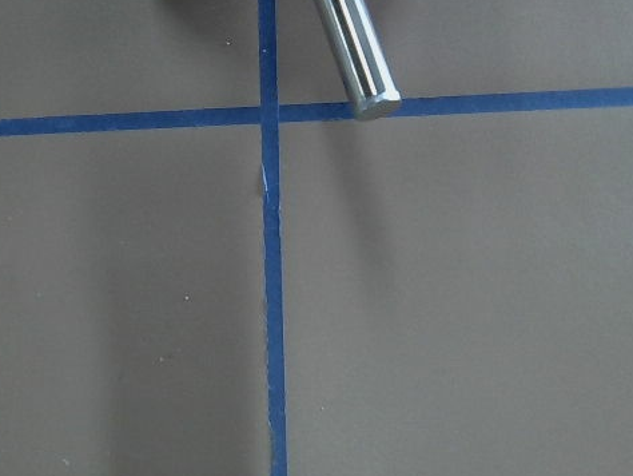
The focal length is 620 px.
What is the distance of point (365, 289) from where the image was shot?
0.35 meters

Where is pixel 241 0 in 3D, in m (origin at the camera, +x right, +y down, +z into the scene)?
(-0.043, -0.136, 0.351)

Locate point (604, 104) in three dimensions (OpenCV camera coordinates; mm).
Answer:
(156, -72, 345)

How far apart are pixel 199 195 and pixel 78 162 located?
0.08 meters

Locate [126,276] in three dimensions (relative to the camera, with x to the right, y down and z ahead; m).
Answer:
(-0.112, 0.022, 0.359)

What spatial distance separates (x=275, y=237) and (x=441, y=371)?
12.0 cm

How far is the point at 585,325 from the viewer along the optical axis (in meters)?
0.35

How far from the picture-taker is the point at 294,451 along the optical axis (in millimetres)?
357

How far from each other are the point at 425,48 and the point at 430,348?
167 mm

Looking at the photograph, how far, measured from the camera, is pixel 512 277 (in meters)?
0.35

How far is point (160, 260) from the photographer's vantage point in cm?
35.8

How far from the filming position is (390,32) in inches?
13.71

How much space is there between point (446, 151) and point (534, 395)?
0.14 meters

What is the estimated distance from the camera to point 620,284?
34.7cm

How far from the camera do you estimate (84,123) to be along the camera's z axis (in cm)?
35.7

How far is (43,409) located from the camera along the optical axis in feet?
1.19

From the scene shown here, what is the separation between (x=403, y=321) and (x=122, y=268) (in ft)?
0.55

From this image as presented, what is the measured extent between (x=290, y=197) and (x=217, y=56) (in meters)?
0.09
